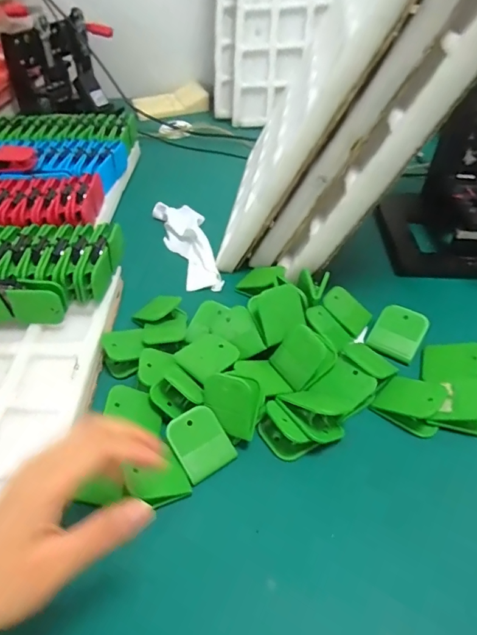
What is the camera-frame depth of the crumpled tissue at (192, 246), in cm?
61.8
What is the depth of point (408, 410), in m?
0.389
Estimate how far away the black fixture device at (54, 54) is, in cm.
92.4
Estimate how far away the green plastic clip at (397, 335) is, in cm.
46.2
